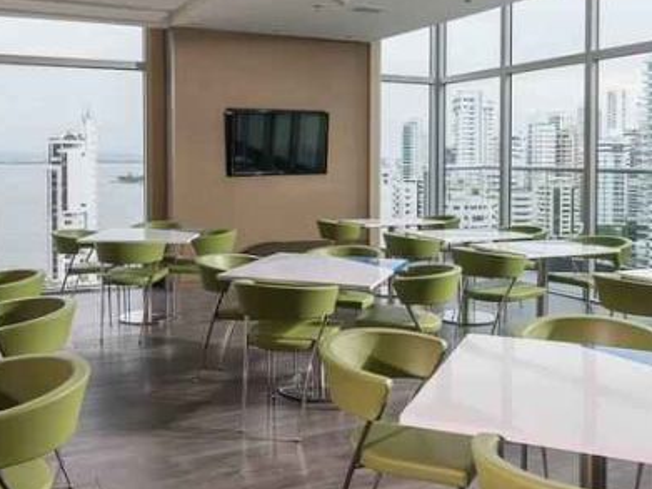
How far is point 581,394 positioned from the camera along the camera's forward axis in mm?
2299

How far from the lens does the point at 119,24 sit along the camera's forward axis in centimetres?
873

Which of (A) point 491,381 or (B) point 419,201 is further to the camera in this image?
(B) point 419,201

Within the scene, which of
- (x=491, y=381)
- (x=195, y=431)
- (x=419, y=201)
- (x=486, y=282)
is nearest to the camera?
(x=491, y=381)

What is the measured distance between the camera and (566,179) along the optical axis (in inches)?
345

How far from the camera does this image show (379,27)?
29.8 feet

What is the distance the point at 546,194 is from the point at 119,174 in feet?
16.5

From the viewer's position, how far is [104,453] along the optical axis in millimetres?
3873

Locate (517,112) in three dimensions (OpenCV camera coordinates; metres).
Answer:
(2.31, -1.60, 9.51)

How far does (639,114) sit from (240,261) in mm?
4512

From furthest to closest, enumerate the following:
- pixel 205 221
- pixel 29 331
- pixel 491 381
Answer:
1. pixel 205 221
2. pixel 29 331
3. pixel 491 381

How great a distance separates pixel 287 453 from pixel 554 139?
6.12 meters

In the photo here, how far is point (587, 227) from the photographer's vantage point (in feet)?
27.6

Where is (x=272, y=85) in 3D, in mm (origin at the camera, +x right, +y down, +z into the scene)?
(-676, -1978, 9498)

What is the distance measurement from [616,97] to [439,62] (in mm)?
3249

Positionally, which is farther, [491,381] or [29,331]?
[29,331]

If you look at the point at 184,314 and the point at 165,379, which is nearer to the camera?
the point at 165,379

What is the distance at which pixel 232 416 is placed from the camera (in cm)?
449

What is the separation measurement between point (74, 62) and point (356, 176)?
12.7ft

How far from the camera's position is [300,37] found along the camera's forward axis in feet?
31.6

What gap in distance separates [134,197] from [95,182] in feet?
1.64

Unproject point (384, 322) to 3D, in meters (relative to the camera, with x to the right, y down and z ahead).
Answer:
(0.35, 0.48, 4.71)

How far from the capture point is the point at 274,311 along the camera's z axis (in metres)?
4.14
